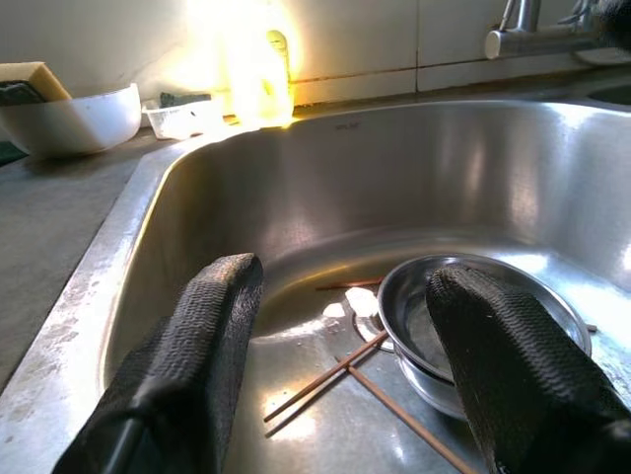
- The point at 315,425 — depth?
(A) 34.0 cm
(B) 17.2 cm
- A
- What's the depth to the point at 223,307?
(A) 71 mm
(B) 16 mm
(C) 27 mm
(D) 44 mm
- A
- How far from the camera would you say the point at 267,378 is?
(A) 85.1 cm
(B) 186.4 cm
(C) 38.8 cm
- C
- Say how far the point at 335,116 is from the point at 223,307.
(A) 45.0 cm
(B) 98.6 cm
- A
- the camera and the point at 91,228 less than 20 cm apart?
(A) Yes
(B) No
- B
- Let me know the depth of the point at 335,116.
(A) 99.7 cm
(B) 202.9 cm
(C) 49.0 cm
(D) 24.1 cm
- C
